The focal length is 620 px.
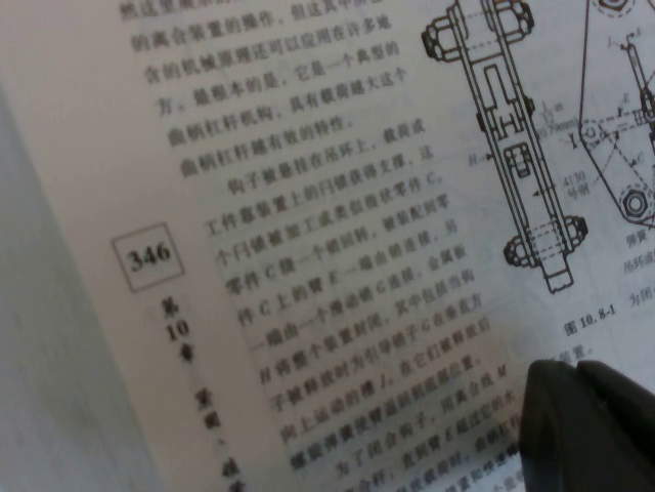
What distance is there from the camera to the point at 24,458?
9.3cm

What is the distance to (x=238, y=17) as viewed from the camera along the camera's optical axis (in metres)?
0.106

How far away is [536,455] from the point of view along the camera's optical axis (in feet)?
0.341

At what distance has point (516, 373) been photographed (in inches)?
4.81

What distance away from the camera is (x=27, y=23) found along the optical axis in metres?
0.094

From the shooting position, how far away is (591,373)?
0.105m

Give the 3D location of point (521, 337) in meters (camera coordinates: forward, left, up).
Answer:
(0.123, -0.039, -0.016)

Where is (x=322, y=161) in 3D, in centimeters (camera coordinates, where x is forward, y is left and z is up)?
(10.9, 0.0, 1.7)

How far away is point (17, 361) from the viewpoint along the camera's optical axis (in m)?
0.092

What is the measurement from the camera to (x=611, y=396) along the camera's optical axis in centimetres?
9.6

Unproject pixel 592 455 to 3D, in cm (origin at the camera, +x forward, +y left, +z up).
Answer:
(8.0, -3.4, -2.6)

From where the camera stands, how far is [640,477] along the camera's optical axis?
7.5 cm
